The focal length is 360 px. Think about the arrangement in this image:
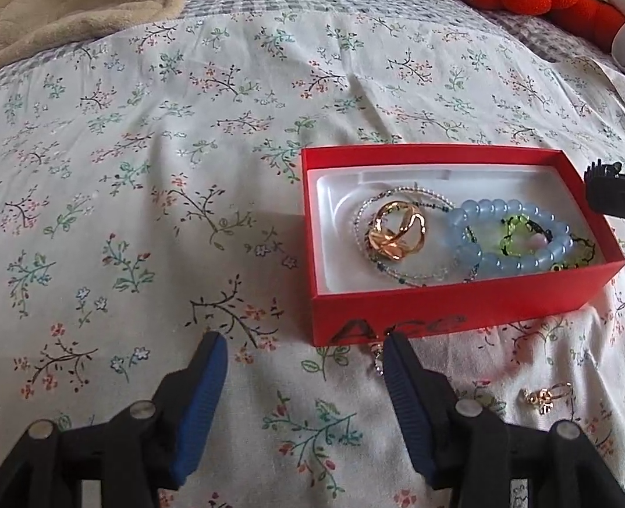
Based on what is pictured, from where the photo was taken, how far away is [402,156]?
0.20 meters

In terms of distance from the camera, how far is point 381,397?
0.17 meters

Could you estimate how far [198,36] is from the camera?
357 millimetres

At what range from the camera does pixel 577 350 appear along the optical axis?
17.2cm

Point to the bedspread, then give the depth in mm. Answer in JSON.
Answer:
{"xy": [144, 234], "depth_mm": 219}

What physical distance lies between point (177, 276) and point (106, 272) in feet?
0.17

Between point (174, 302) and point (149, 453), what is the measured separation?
136 mm

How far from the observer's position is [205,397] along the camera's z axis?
0.09 m

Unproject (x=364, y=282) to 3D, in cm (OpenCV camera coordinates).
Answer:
(2.4, 1.3, 16.6)

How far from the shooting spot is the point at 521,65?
37.8cm

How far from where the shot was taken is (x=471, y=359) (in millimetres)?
175

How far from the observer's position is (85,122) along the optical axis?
0.32m

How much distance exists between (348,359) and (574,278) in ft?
0.42

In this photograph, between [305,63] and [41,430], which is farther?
[305,63]

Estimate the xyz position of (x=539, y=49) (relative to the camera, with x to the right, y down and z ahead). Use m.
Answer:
(0.425, -0.376, 0.485)

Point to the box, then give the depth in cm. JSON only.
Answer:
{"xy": [440, 313], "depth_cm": 16.2}

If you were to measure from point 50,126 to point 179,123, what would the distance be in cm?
18.9

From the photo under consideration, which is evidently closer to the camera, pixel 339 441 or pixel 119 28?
pixel 339 441

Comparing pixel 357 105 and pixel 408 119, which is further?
pixel 357 105
